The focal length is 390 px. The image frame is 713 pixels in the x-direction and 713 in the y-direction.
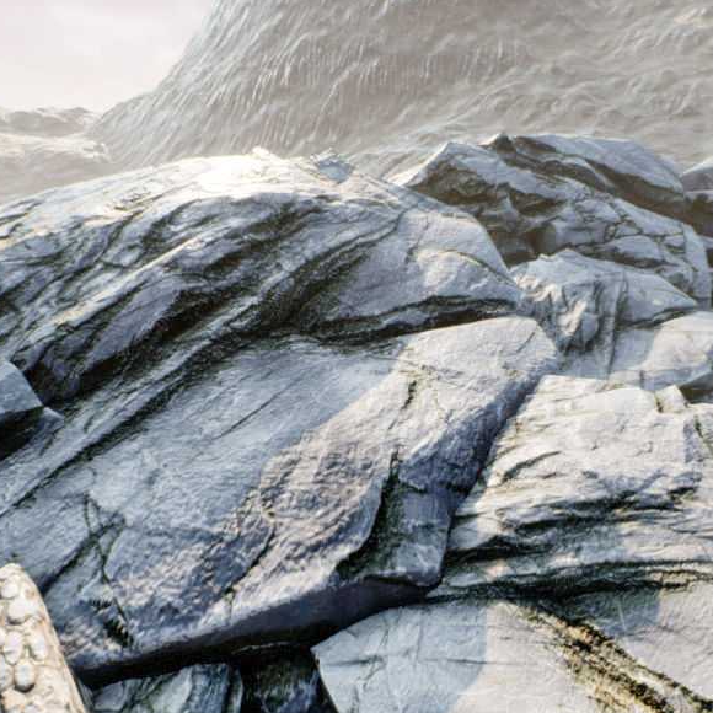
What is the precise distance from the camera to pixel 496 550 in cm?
503

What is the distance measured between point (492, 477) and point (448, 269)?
21.5ft

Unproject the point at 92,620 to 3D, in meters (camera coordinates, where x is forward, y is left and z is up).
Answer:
(4.43, 3.02, -3.03)

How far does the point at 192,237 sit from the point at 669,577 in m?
10.6

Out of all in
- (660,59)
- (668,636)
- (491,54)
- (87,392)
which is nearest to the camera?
(668,636)

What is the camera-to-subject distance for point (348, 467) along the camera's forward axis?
5.63 meters

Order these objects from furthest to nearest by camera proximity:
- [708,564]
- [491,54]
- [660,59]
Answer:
[491,54] > [660,59] > [708,564]

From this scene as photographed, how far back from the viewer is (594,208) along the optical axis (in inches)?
654

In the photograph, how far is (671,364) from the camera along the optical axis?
380 inches

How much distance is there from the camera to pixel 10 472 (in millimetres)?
6207

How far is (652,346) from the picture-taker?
34.2ft

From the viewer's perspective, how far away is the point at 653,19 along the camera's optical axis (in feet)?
243

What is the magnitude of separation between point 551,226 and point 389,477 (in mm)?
14339

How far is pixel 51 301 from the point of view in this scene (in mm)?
8539

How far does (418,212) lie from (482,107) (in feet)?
211

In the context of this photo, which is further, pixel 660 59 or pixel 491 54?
pixel 491 54

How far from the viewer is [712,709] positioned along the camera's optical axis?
134 inches

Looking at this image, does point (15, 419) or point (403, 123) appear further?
point (403, 123)

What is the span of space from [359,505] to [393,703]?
6.72 ft

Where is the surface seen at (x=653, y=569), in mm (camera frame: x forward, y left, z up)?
(4326, -3349, -2409)

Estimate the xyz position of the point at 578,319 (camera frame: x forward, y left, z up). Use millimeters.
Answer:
(11172, -6311, 1046)

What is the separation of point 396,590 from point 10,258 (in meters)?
11.1

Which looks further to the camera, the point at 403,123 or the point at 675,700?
the point at 403,123
